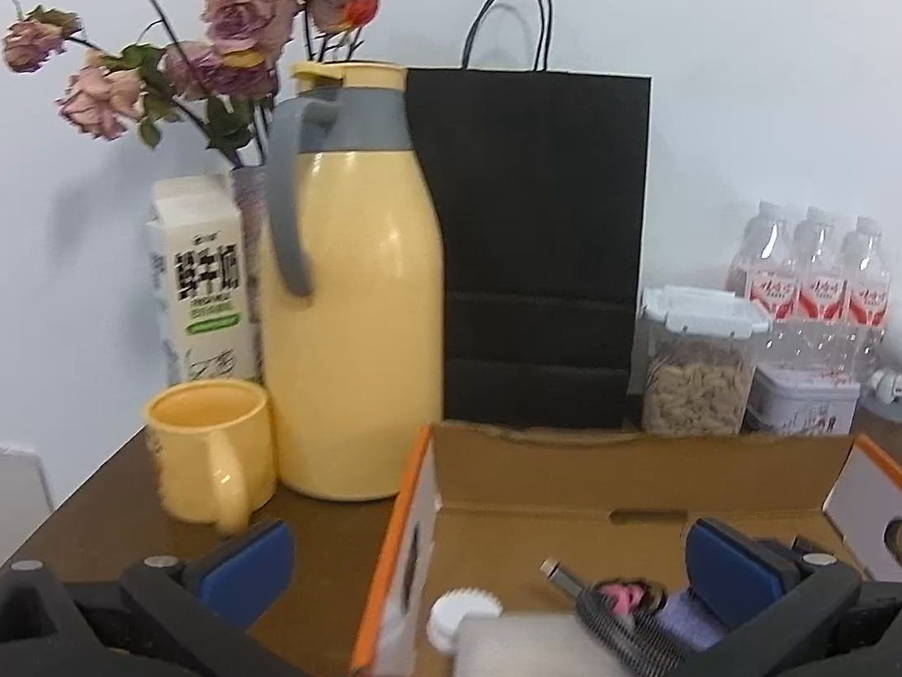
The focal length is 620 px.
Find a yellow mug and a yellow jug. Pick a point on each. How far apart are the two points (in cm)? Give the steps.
Yellow mug: pixel (208, 429), depth ≈ 37.9 cm
Yellow jug: pixel (351, 265), depth ≈ 39.5 cm
Offset in the image plane ≈ 14.5 cm
Depth offset = 39.5 − 37.9 = 1.6 cm
Distance = √(offset in the image plane² + depth offset²) = √(14.5² + 1.6²) = 14.6 cm
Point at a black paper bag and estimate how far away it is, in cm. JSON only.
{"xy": [534, 161], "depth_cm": 51.1}
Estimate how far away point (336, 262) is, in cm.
39.1
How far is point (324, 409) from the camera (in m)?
0.42
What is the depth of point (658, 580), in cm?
37.1
